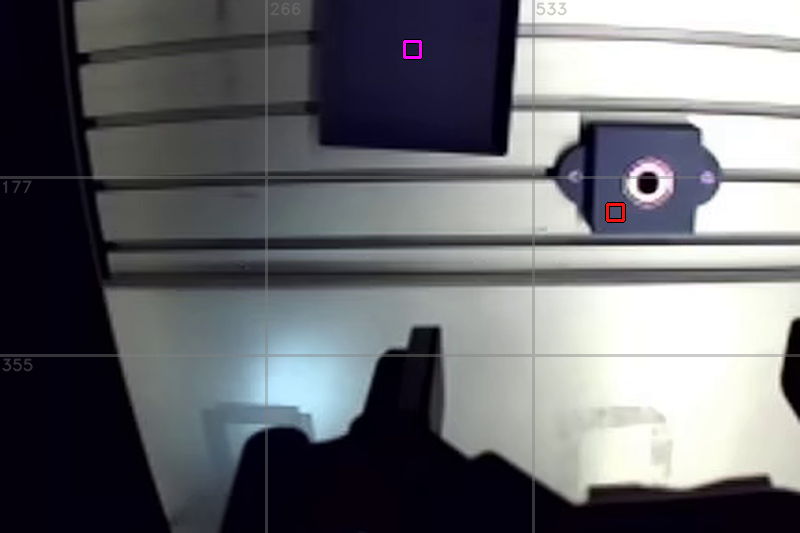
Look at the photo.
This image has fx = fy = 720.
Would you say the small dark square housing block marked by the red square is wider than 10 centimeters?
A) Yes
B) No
B)
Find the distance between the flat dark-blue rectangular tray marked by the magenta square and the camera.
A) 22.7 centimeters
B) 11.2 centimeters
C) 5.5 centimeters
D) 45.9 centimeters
D)
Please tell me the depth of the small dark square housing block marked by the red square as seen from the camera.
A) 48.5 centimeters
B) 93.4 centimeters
A)
